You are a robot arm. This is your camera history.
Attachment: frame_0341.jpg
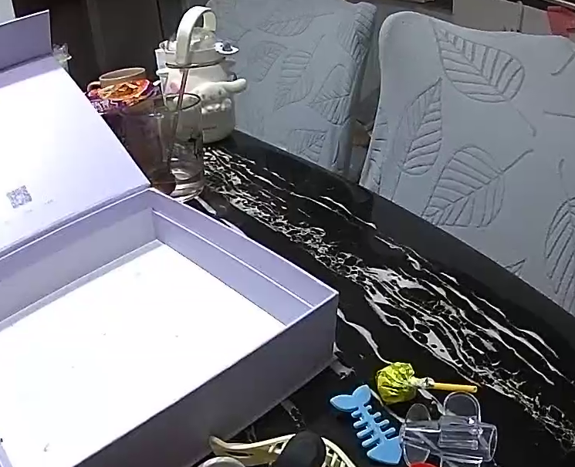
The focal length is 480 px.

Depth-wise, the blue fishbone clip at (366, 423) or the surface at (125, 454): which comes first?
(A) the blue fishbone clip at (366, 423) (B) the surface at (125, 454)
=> (B)
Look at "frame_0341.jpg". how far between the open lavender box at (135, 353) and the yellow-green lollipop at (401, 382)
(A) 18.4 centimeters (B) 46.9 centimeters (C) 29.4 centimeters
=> (A)
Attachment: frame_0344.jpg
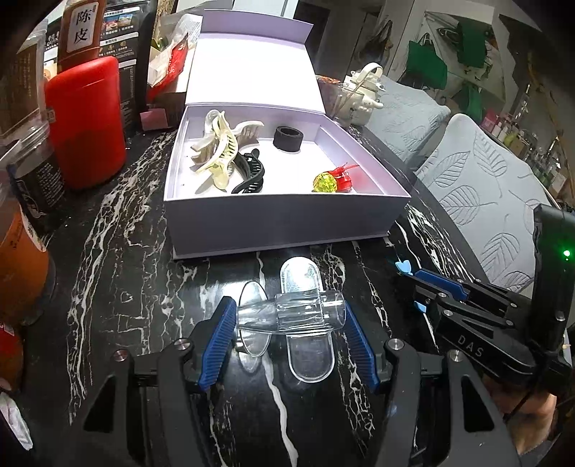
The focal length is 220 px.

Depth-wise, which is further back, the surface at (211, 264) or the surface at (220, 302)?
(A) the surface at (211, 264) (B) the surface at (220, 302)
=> (A)
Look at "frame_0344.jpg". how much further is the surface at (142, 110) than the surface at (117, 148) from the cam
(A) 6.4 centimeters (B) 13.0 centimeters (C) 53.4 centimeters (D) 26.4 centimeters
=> (A)
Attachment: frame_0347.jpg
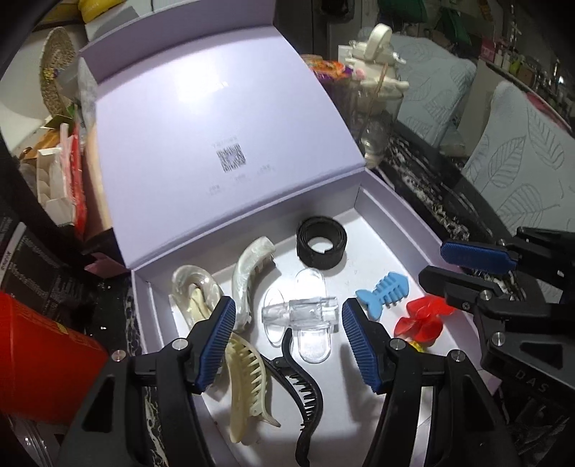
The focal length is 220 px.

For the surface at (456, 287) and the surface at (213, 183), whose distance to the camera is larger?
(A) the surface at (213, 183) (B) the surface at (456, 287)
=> (A)
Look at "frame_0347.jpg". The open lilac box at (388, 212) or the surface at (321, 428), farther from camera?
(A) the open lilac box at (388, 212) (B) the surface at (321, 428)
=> (A)
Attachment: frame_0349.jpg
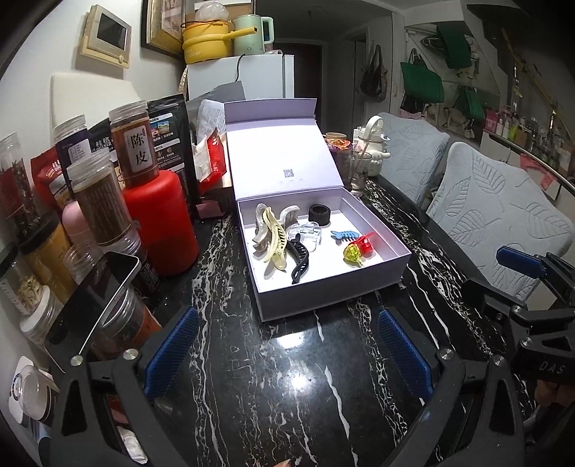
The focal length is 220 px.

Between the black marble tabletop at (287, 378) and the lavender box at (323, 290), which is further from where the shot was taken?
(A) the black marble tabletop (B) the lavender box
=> (B)
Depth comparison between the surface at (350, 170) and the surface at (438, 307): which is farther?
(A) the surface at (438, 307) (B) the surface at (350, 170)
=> (B)
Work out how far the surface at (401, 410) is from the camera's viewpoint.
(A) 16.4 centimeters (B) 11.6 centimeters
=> (A)
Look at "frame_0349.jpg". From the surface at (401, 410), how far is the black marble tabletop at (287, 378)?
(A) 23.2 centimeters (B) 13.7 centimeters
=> (B)
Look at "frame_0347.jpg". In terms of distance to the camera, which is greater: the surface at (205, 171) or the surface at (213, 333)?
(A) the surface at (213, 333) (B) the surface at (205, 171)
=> (B)
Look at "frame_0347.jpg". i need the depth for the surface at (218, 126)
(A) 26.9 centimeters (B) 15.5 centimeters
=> (B)
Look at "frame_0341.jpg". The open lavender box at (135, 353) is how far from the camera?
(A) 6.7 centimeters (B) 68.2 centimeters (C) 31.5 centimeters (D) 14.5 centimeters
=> (C)
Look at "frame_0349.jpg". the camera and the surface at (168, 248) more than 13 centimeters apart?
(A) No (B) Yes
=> (B)
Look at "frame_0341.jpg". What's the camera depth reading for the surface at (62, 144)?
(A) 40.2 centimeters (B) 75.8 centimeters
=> (A)
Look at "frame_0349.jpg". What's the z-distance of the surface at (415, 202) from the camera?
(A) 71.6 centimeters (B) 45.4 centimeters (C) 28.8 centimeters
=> (A)
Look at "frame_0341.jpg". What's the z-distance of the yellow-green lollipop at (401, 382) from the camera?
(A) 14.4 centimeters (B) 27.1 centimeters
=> (B)
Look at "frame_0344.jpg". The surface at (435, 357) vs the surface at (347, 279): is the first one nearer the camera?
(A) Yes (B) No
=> (A)
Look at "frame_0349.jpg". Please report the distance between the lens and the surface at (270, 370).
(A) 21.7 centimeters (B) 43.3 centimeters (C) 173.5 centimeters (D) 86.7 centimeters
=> (A)
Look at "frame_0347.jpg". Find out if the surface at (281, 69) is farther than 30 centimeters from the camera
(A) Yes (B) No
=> (B)
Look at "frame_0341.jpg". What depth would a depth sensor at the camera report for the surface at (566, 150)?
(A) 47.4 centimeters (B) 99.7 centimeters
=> (A)
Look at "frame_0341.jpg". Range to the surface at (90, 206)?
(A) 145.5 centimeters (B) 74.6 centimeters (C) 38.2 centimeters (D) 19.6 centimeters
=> (C)
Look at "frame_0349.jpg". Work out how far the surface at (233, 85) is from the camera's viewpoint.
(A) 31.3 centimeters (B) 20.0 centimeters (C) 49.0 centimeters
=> (C)
